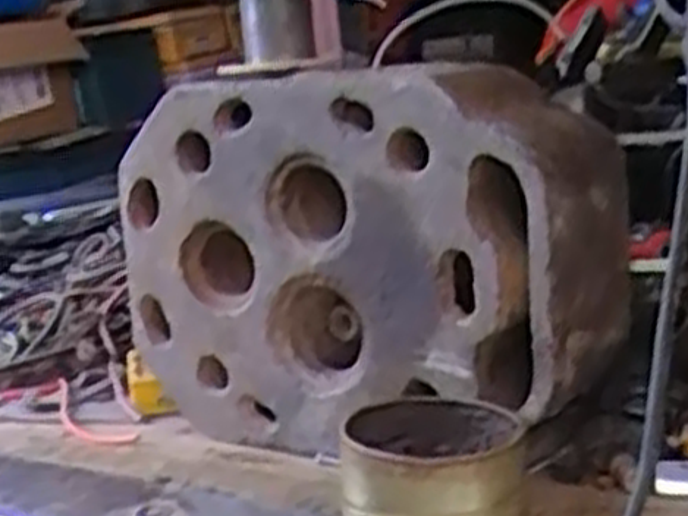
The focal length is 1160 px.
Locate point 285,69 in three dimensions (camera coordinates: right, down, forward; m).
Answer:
(-0.024, -0.078, 0.485)

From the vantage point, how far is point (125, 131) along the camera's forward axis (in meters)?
1.161

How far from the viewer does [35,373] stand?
641 millimetres

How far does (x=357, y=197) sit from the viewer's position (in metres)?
0.462

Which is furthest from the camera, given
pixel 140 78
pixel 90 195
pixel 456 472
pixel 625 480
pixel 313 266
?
pixel 140 78

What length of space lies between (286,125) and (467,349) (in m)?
0.117

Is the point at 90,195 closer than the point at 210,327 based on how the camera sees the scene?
No

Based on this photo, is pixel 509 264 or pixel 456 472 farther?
pixel 509 264

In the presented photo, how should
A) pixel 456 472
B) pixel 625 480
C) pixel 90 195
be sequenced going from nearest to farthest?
pixel 456 472 → pixel 625 480 → pixel 90 195

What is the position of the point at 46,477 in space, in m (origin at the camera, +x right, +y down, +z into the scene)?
(-0.130, 0.095, 0.503)

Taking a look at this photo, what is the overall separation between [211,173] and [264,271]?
0.159ft

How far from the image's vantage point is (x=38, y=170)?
3.564 feet

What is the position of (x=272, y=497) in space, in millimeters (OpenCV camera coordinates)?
(-28, 93, 452)

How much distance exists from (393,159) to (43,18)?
80.3 cm

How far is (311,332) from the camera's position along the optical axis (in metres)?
0.518

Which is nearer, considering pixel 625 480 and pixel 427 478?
pixel 427 478

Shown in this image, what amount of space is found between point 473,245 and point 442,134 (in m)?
0.043

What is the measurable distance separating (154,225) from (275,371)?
8.8cm

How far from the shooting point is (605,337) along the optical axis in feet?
1.531

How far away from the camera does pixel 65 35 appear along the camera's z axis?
1170 mm

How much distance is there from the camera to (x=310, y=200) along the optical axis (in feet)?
1.595

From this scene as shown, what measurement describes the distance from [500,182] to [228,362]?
0.512 ft

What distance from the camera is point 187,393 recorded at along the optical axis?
531mm
